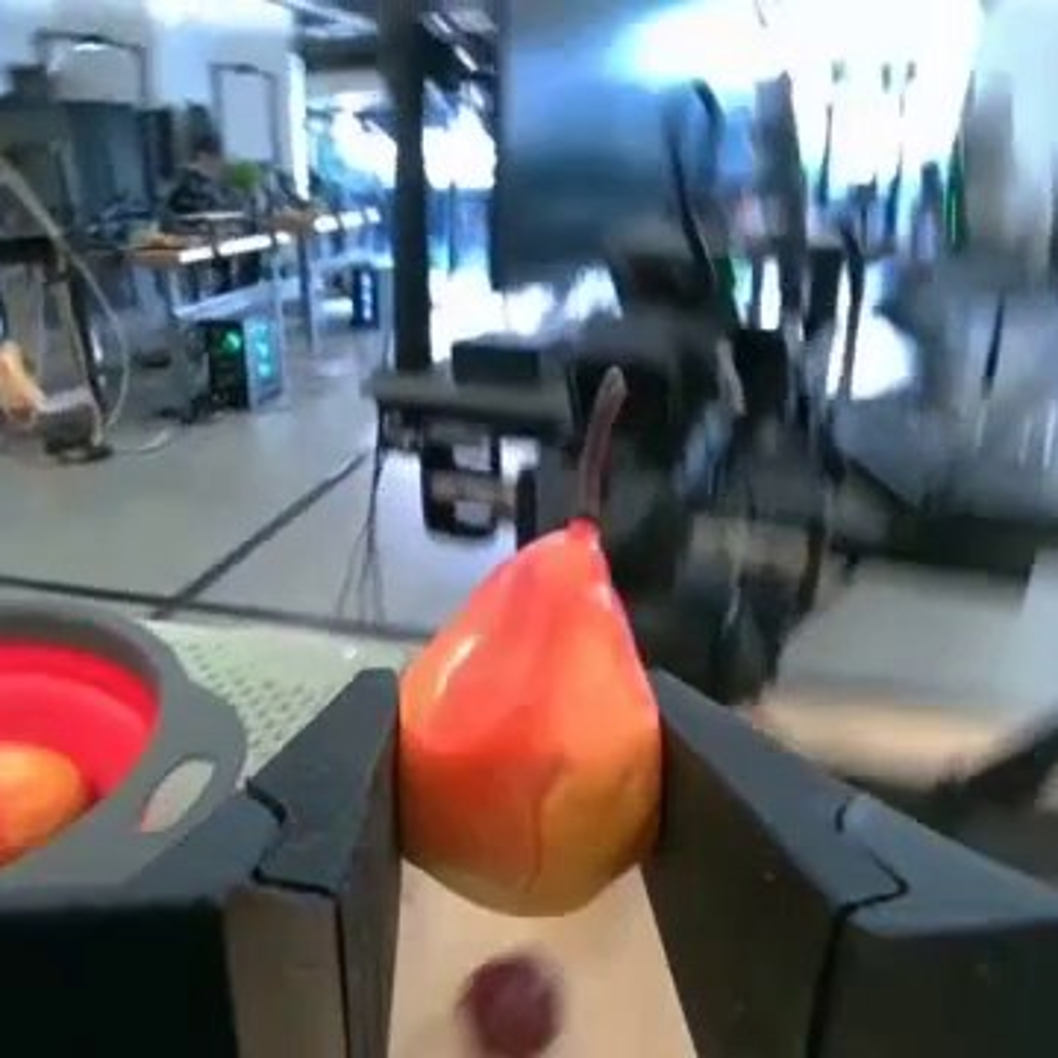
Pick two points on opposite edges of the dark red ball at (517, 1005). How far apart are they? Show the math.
True span ~ 4.6 cm
Endpoints: (459, 1005), (559, 1005)
Span in the image = 559 - 459 = 100 px
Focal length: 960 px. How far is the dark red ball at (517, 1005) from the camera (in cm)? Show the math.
Depth = focal length * true span / span in the image = 960 * 4.6 / 100 = 44.2 cm
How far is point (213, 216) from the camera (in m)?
4.843
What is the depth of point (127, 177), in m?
4.522
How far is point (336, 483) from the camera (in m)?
3.775
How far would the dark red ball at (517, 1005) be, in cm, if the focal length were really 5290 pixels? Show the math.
Depth = focal length * true span / span in the image = 5290 * 4.6 / 100 = 243.3 cm
